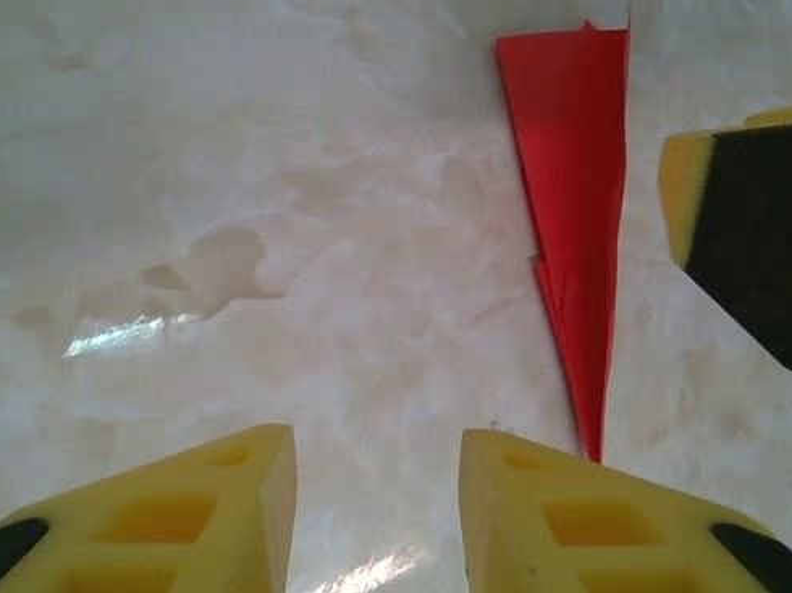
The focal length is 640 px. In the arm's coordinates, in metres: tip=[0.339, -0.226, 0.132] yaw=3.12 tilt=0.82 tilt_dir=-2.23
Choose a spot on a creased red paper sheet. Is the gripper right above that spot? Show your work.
Creased red paper sheet: pixel (566, 78)
Going straight down, the gripper lands at: (169, 393)
Offset right in the image ≈ 0.169 m
Offset up in the image ≈ 0.135 m
Image right, in the arm's axes = (cos(yaw), sin(yaw)) = (cos(3.12), sin(3.12)) = (-1.000, 0.022)
Image up, in the arm's axes = (-sin(yaw), cos(yaw)) = (-0.022, -1.000)
Move = offset right × image right + offset up × image up = 0.169 × (-1.000, 0.022) + 0.135 × (-0.022, -1.000) = (-0.172, -0.131) m
New position = tip + move = (0.339, -0.226) + (-0.172, -0.131) = (0.167, -0.357) m
Distance to move = √((-0.172)² + (-0.131)²) = 0.216 m
Lined up (within 0.02 m)? 0.216 ≥ 0.02, so no
